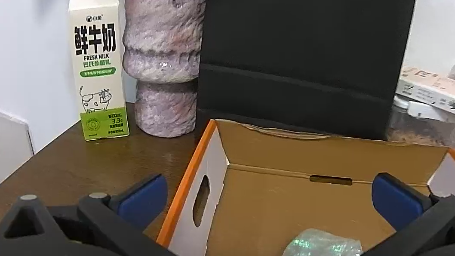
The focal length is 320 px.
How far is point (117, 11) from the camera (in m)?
0.377
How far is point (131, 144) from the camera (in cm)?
43.5
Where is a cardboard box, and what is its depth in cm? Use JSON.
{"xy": [272, 185], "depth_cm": 39.4}
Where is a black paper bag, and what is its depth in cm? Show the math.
Location: (308, 8)
Opposite edges: (204, 17), (406, 42)
Size in the image = √((406 − 204)² + (42 − 17)²) = 204 px
Physical size ≈ 24.7 cm
Depth = focal length × physical size ÷ size in the image = 320 × 24.7 ÷ 204 = 38.7 cm
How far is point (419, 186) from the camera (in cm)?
41.2
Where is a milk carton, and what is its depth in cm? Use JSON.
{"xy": [93, 4], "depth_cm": 36.1}
